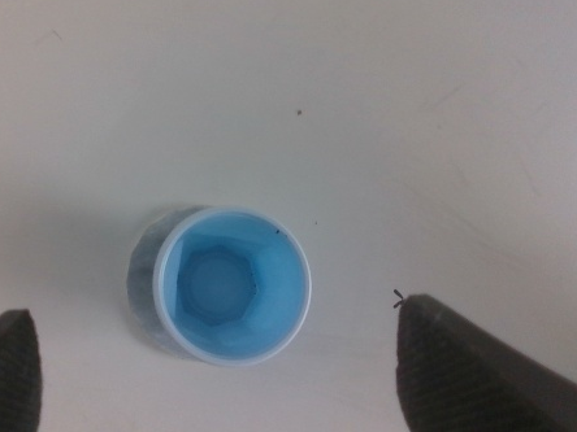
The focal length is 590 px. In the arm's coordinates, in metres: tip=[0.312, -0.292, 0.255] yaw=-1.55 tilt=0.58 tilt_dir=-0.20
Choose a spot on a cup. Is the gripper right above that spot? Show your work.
Cup: at (224, 283)
Going straight down, the gripper lands at: (163, 332)
Error right in the picture ≈ 0.036 m
Error up in the picture ≈ 0.027 m
Picture right, in the arm's axes = (cos(yaw), sin(yaw)) = (cos(-1.55), sin(-1.55)) = (0.021, -1.000)
Picture up, in the arm's axes = (-sin(yaw), cos(yaw)) = (1.000, 0.021)
Move = error right · picture right + error up · picture up = 0.036 · (0.021, -1.000) + 0.027 · (1.000, 0.021) = (0.028, -0.035) m
Goal = tip + move = (0.312, -0.292) + (0.028, -0.035) = (0.340, -0.327) m
Distance to move = √(0.028² + (-0.035)²) = 0.045 m
Lined up (within 0.02 m)? 0.045 ≥ 0.02, so no
